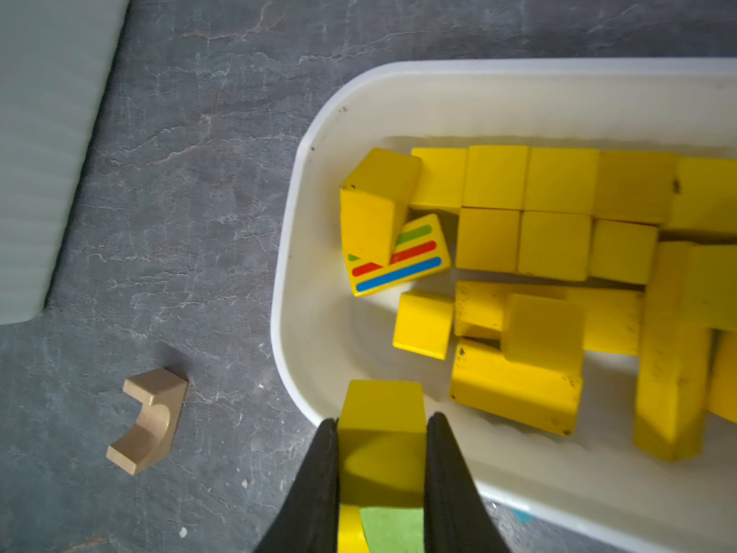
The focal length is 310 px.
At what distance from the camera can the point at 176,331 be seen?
0.259m

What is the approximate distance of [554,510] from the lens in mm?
115

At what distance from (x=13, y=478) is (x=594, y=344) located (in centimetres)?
50.9

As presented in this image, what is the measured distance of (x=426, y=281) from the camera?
0.191 m

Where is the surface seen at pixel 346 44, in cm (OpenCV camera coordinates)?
(-1.6, -15.6, 21.9)

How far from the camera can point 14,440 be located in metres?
0.316

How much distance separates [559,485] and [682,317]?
0.086 m

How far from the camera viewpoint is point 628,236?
0.144m

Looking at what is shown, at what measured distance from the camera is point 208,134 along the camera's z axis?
254mm

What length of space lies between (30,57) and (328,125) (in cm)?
25.7

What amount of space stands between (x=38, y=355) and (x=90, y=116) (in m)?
0.219

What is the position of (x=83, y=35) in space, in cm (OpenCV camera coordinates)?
(-24.0, -18.9, 26.0)

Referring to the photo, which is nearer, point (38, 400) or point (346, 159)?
point (346, 159)

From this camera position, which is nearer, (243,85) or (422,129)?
(422,129)

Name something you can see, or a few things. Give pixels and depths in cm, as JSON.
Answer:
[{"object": "white tub", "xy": [305, 158], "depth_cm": 16.0}, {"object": "yellow block", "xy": [381, 407], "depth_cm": 9.0}]

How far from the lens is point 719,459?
0.133 meters

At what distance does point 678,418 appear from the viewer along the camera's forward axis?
0.134 m

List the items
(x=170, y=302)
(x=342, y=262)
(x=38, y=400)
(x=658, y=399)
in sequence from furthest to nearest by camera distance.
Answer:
1. (x=38, y=400)
2. (x=170, y=302)
3. (x=342, y=262)
4. (x=658, y=399)
